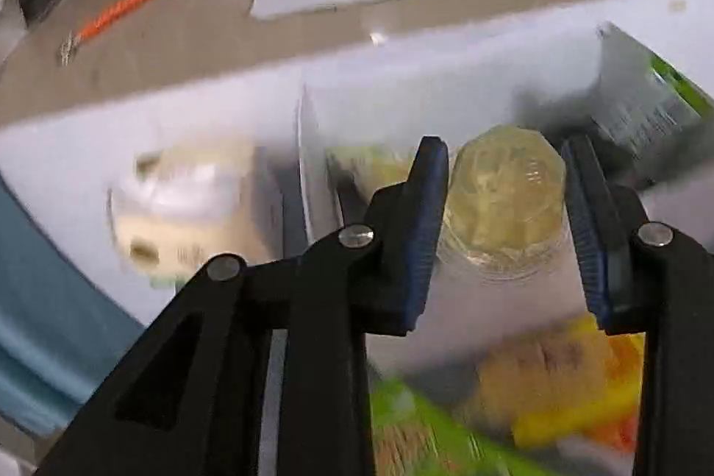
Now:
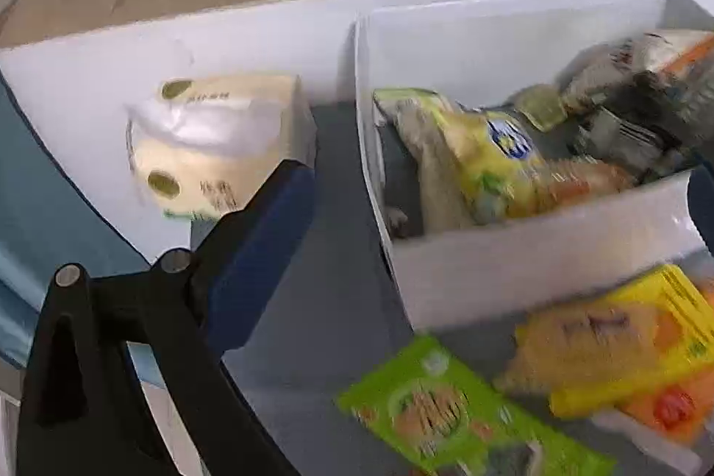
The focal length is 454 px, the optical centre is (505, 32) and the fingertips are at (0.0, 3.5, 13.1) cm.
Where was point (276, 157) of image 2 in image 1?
[238, 222]
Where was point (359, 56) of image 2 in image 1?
[303, 125]
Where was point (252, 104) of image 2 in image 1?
[215, 174]
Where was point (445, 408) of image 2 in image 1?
[416, 444]
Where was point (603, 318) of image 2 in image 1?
[556, 348]
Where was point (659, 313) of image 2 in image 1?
[613, 339]
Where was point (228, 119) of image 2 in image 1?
[194, 189]
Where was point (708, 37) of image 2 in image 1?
[645, 70]
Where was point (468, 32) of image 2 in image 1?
[411, 91]
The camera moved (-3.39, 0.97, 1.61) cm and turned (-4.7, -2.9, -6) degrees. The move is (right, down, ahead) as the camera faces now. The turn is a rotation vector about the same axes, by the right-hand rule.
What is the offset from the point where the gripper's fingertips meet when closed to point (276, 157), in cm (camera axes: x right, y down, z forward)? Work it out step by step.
Same point in image 1: (238, 222)
Lens distortion: too large to triangulate
Depth by eye ≈ 26.0 cm
Right of the camera ≈ -14.9 cm
Down from the camera ≈ 8.1 cm
From the fingertips = (right, down, depth) − fingertips = (-14.9, 8.1, 26.0) − (0.0, 3.5, 13.1) = (-14.9, 4.6, 12.9) cm
Is that point where the fingertips would close? no
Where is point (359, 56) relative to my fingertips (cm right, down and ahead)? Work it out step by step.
Same point in image 1: (303, 125)
Lens distortion: too large to triangulate
Depth by eye ≈ 28.9 cm
Right of the camera ≈ -9.6 cm
Down from the camera ≈ 1.6 cm
From the fingertips = (right, down, depth) − fingertips = (-9.6, 1.6, 28.9) − (0.0, 3.5, 13.1) = (-9.6, -1.9, 15.8) cm
Is that point where the fingertips would close? no
